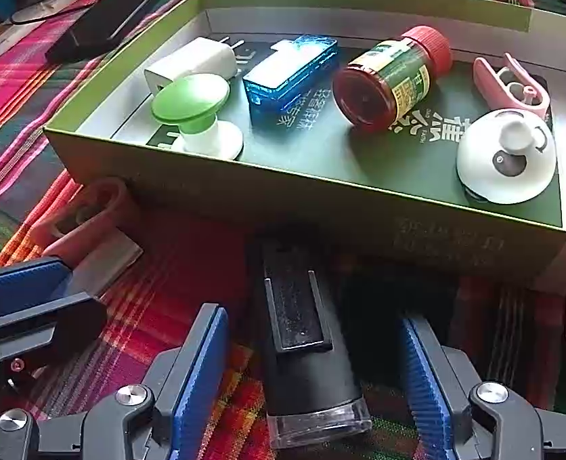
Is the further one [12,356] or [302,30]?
[302,30]

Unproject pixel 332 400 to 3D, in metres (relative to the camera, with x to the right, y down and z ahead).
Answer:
(0.012, 0.042, 0.097)

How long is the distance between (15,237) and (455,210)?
0.195 meters

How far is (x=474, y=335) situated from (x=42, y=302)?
15.7 cm

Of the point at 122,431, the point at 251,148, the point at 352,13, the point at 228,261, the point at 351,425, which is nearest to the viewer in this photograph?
the point at 122,431

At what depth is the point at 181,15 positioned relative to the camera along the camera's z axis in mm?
228

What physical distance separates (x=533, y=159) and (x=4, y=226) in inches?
9.63

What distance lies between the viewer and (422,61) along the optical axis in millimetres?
162

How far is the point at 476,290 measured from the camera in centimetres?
12.7

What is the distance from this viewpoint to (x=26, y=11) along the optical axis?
44.6 cm

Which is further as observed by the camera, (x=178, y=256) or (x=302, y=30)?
(x=302, y=30)

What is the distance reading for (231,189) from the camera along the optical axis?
13.8 centimetres

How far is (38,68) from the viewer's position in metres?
0.298

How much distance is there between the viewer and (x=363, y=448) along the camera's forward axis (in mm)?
106

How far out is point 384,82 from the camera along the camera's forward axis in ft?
0.500

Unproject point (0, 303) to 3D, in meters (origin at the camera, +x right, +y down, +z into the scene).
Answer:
(-0.107, 0.029, 0.129)

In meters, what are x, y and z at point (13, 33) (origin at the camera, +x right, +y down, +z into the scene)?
(-0.342, -0.238, 0.398)

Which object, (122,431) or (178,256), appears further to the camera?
(178,256)

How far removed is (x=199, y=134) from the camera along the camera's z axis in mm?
168

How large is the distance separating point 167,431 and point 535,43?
23.8cm

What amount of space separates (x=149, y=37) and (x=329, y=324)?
0.188 m

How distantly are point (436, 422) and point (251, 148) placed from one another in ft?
0.454

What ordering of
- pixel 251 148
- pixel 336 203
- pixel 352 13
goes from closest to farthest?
1. pixel 336 203
2. pixel 251 148
3. pixel 352 13
